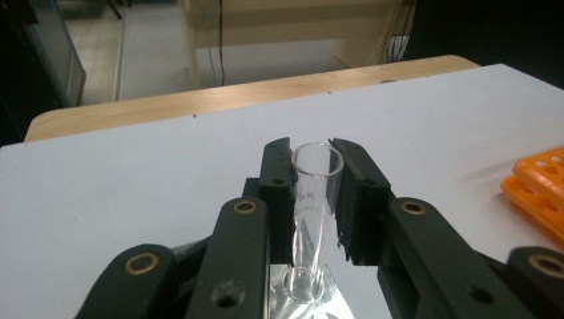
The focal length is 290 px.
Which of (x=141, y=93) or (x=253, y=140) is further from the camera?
(x=141, y=93)

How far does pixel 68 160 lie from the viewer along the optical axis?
29.7cm

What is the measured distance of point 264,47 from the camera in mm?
2299

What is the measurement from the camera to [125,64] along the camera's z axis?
2.070m

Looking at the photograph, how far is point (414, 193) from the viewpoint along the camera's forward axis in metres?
0.289

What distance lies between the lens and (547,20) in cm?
94.6

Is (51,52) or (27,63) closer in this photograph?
(27,63)

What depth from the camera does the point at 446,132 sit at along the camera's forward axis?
0.376m

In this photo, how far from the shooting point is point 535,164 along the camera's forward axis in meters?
0.257

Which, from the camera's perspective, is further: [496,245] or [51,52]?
[51,52]

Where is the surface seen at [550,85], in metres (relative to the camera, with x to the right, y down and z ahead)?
(0.462, -0.128, 0.494)

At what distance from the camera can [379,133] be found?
36.4 centimetres

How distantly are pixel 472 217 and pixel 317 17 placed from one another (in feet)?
4.988

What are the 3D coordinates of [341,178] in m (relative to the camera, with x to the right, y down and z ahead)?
(0.019, 0.006, 0.090)

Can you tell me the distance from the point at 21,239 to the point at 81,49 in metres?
2.592

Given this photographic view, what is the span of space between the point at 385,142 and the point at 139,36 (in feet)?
9.108

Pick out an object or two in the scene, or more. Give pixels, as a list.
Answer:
- metal rack [306,293]
- clear glass test tube [313,200]
